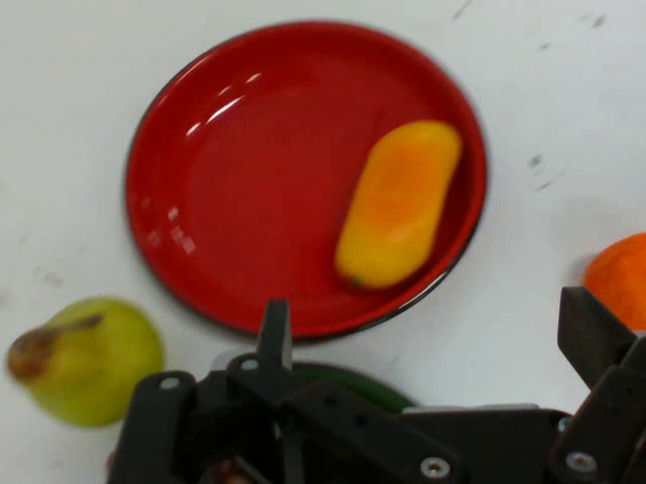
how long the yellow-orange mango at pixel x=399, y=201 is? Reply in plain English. Around 11.6 cm long.
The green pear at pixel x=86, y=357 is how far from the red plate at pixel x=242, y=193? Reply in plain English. They're about 15.4 cm apart.
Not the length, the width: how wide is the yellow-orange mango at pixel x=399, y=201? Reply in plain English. Something like 5.4 cm.
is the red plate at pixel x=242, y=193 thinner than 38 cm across Yes.
